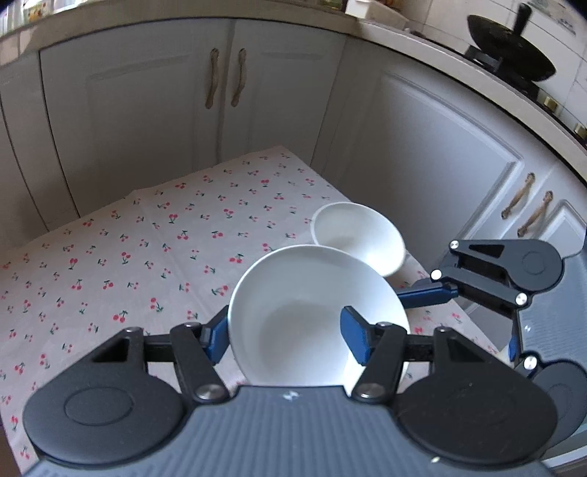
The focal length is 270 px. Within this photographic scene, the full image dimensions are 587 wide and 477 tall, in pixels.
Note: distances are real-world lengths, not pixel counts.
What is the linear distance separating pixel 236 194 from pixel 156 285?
176 millimetres

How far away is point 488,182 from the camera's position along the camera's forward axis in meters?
0.52

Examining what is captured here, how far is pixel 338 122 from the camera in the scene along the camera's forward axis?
0.79 metres

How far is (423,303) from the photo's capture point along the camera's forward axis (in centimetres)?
16.5

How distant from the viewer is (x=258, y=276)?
16.4cm

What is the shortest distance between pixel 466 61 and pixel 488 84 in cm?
6.7

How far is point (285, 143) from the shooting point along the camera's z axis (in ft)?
2.60

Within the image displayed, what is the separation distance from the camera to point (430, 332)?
28.9cm

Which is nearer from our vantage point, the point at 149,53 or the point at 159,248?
the point at 159,248

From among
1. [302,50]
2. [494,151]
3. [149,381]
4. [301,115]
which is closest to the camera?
[149,381]

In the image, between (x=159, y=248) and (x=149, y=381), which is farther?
(x=159, y=248)

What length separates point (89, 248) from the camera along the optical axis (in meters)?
0.28

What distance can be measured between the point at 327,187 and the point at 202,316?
28.0 cm

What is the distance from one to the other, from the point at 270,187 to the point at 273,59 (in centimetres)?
37.4

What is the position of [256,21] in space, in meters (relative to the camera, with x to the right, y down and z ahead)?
(-0.071, -0.471, 0.423)

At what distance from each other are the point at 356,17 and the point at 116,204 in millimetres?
701

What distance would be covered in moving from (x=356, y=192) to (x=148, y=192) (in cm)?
67.3

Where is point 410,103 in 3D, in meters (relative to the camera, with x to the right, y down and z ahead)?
(0.308, -0.367, 0.583)

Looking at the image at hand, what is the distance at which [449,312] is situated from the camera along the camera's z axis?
313 millimetres

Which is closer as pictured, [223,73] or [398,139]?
[223,73]

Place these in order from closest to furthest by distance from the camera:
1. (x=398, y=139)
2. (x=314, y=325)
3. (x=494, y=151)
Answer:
(x=314, y=325)
(x=494, y=151)
(x=398, y=139)

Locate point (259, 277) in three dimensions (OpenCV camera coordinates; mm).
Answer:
(-19, 19, 166)

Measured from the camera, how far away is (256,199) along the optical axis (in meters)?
0.38
